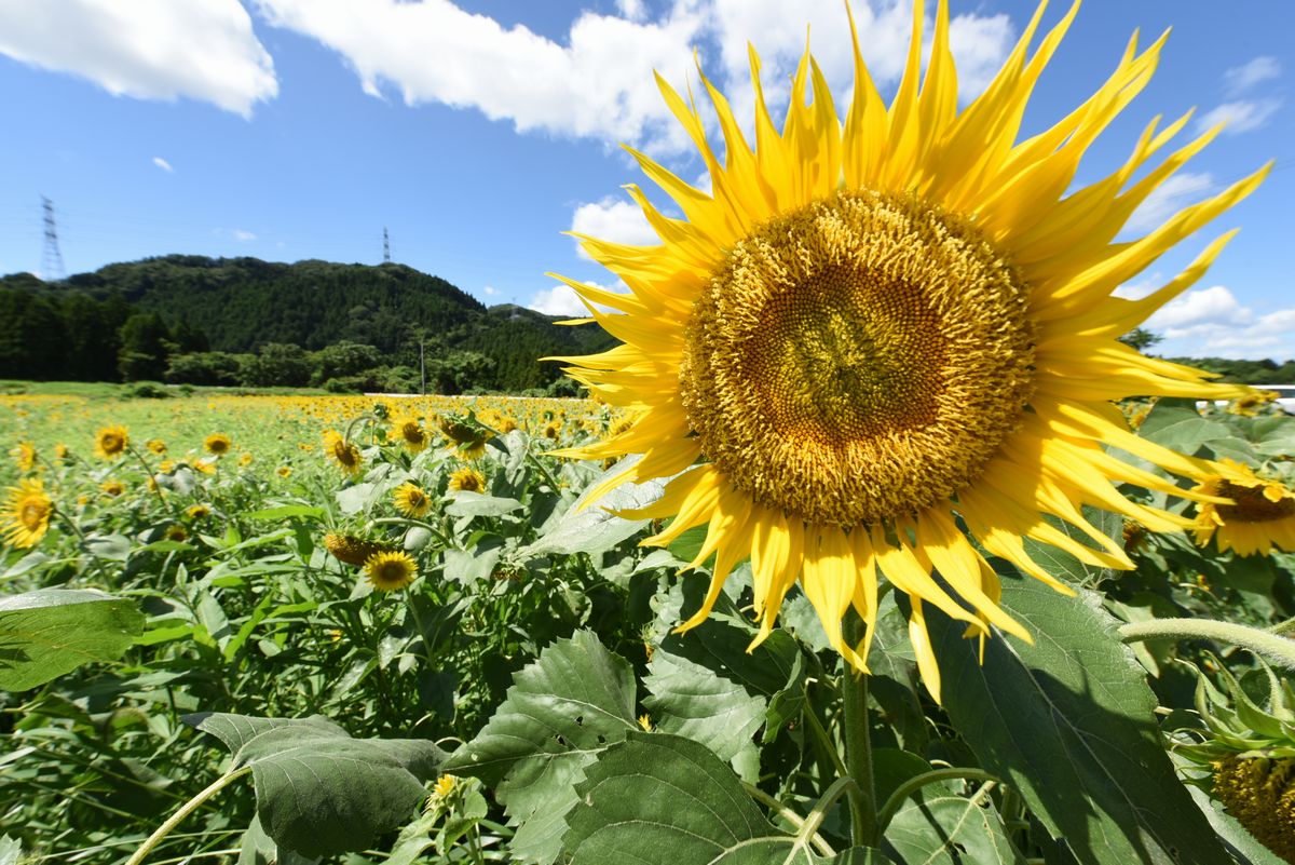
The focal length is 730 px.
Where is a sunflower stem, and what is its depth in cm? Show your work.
Position in the image: (859, 746)
Opposite edges: (850, 617), (863, 845)
Apparent span = √((863 - 850)² + (845 - 617)²) = 228 px
Real span ≈ 10.1 cm
Distance from the camera = focal length × real span / apparent span = 730 × 10.1 / 228 = 32.3 cm
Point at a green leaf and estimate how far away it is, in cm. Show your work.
Position in the image: (718, 683)
Opposite edges: (648, 710), (798, 651)
Apparent span = √((798 - 648)² + (710 - 651)²) = 161 px
Real span ≈ 9.6 cm
Distance from the camera = focal length × real span / apparent span = 730 × 9.6 / 161 = 43.5 cm
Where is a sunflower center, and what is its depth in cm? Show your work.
Position in the image: (859, 359)
Opposite edges: (691, 423), (1027, 292)
Apparent span = √((1027 - 691)² + (423 - 292)²) = 361 px
Real span ≈ 16.4 cm
Distance from the camera = focal length × real span / apparent span = 730 × 16.4 / 361 = 33.2 cm
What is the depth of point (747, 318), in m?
0.339
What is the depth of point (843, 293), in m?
0.334
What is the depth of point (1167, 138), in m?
0.260
